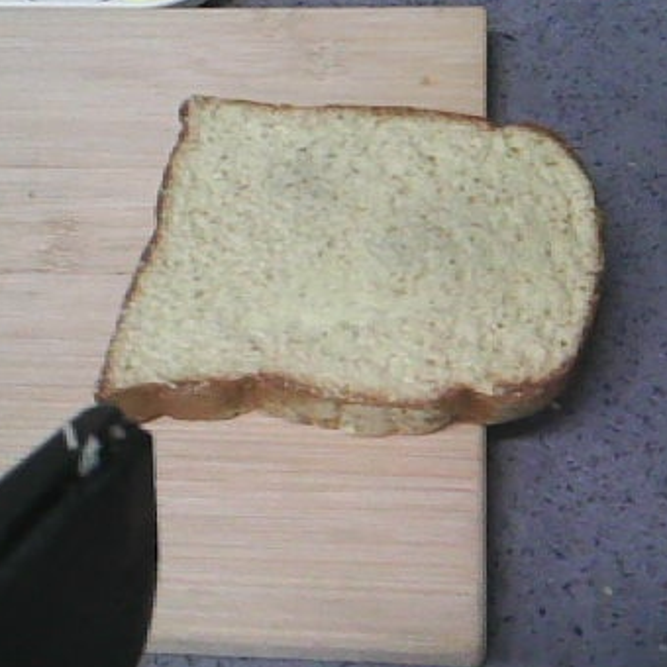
Judging by the image, how wide do you think the bread is, in cm?
Answer:
Best guess: 13.8cm.
